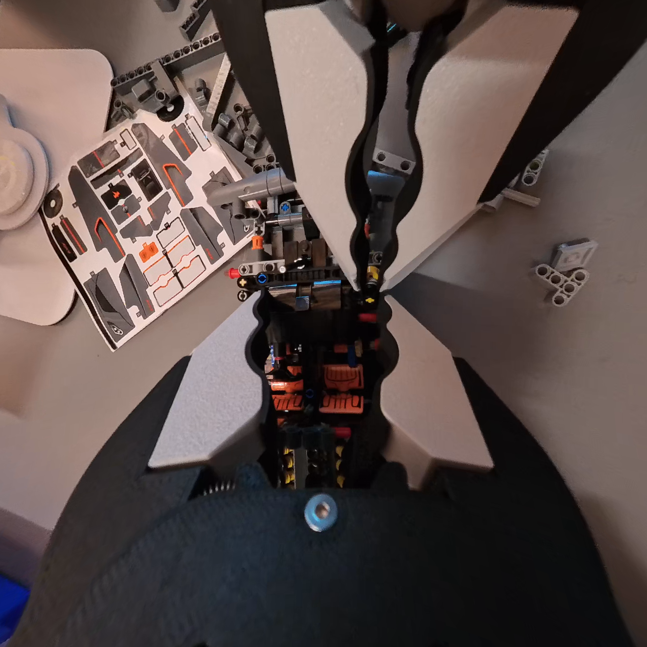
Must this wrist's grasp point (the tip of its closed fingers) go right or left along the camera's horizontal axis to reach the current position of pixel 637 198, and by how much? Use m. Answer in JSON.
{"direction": "right", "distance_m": 0.171}

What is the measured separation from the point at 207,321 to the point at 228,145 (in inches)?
4.92

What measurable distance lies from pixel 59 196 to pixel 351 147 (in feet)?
0.886

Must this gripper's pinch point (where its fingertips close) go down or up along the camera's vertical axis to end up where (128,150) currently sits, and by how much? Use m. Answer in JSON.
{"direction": "up", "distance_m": 0.120}

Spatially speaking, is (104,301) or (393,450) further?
(104,301)

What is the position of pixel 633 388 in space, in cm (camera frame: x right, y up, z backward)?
(16.7, -3.5, -14.6)

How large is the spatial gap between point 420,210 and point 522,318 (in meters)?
0.114

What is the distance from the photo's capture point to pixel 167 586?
0.041 m

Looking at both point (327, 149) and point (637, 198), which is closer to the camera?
point (327, 149)

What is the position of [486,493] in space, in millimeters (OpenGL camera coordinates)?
(33, -35, -56)

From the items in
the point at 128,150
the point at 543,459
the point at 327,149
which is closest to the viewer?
the point at 543,459

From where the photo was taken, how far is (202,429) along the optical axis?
0.222ft

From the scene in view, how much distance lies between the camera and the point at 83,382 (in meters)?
0.217

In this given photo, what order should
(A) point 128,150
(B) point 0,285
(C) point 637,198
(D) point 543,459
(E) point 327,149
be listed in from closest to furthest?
(D) point 543,459, (E) point 327,149, (C) point 637,198, (A) point 128,150, (B) point 0,285

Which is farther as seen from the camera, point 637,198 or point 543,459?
point 637,198

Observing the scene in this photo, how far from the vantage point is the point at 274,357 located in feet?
0.490

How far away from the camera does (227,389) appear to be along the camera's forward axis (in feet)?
0.258

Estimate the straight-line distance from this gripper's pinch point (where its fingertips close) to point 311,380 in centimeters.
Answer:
4.7

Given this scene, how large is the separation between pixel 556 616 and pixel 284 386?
0.401 ft

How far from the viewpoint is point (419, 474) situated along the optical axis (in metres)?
0.064

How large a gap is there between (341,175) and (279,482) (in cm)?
14.2

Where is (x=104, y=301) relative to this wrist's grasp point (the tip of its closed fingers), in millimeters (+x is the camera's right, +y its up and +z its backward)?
(-172, 2, -62)

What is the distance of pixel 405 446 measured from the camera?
0.065 m

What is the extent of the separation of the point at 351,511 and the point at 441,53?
3.80 inches

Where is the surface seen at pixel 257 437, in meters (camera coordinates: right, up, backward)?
(-0.017, -0.029, -0.070)

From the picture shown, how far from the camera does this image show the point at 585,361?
151mm

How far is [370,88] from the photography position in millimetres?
67
